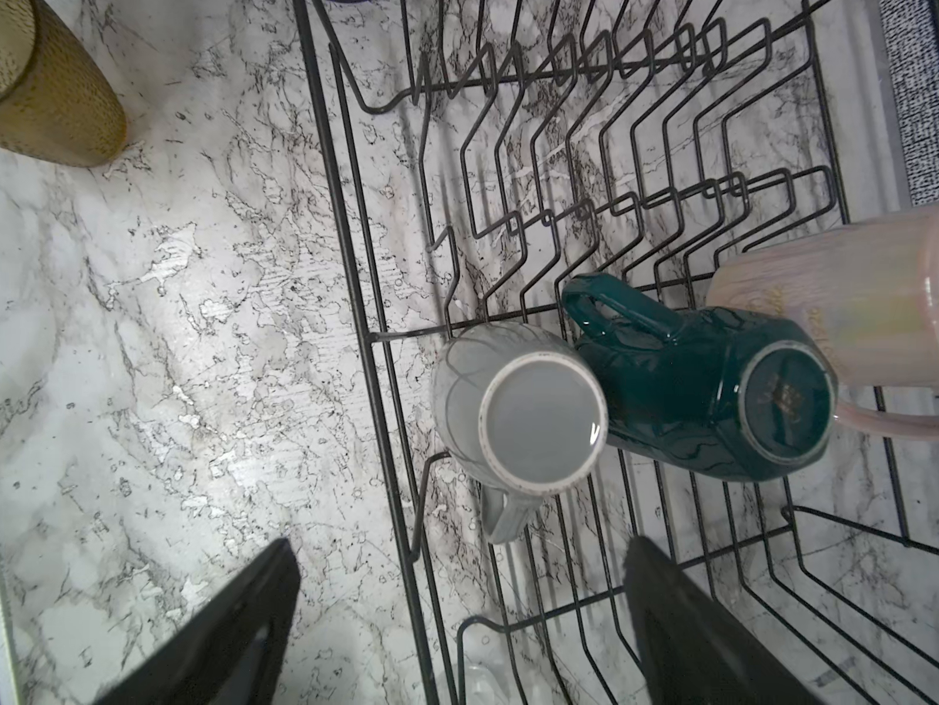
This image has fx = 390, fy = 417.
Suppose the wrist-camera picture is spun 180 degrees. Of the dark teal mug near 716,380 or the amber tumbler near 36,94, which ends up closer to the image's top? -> the dark teal mug
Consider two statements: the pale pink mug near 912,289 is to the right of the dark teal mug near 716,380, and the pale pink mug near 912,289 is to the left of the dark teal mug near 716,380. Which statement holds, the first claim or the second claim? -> the first claim
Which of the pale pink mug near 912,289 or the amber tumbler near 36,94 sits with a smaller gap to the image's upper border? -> the amber tumbler
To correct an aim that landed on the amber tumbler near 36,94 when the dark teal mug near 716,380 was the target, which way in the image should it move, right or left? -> right
